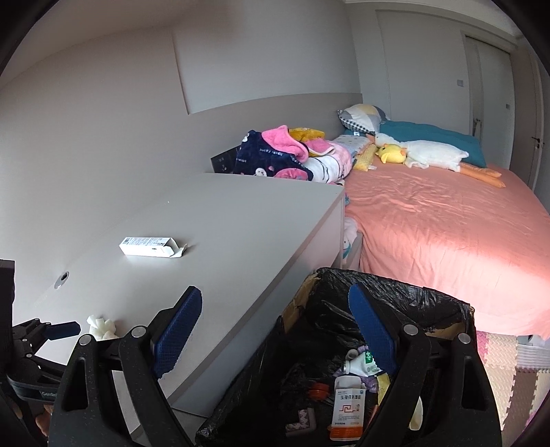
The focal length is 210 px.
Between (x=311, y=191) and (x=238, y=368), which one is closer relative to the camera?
(x=238, y=368)

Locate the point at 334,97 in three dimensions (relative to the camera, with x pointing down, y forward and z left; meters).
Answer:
(-1.154, 1.500, -0.515)

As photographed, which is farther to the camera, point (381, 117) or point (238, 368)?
point (381, 117)

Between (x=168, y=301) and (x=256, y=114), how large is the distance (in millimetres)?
848

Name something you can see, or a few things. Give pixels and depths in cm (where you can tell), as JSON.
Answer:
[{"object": "black bag", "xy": [395, 296], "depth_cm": 31.3}, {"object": "red-and-white carton", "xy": [349, 409]}]

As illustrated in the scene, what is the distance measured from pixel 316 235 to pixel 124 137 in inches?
22.06

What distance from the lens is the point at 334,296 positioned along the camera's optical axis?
0.385m

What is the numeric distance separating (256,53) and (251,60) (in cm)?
6.9

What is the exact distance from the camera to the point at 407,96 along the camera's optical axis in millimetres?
1900

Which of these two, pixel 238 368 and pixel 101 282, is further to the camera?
pixel 101 282

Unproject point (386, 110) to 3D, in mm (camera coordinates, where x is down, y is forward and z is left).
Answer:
(-1590, 2171, -1474)

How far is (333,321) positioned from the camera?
0.417 meters

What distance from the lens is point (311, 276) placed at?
367 mm

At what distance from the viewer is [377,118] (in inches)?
62.15

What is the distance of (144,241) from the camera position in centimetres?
34.3

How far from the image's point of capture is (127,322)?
8.90 inches

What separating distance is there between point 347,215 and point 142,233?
73.3cm

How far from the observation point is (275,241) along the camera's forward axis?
32.6 cm
